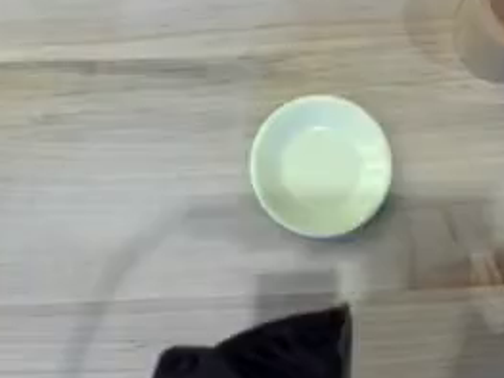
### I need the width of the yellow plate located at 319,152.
79 mm

